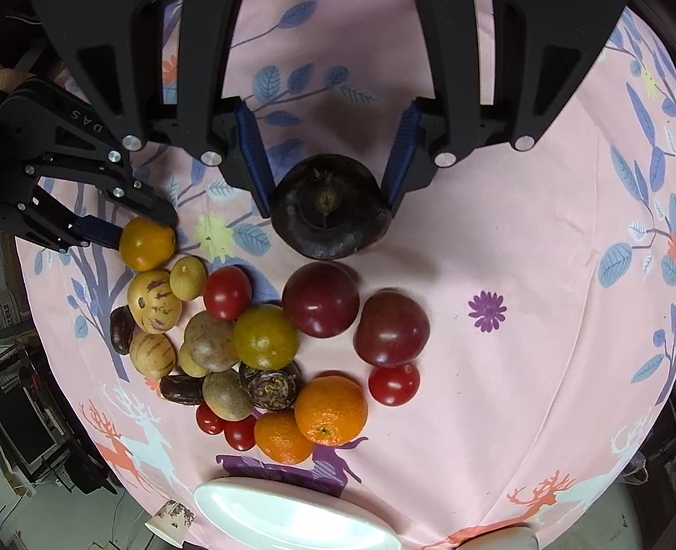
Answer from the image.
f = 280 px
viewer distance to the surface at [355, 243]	10.9 cm
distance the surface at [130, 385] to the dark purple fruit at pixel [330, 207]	29.4 cm
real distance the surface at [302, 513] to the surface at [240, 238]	29.9 cm
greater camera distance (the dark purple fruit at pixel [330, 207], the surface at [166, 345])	The surface at [166, 345]
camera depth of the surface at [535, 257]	13.3 cm
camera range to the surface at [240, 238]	16.2 cm
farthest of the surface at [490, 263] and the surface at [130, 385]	The surface at [130, 385]
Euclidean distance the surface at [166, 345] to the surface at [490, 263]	23.5 cm
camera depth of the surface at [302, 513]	22.7 cm
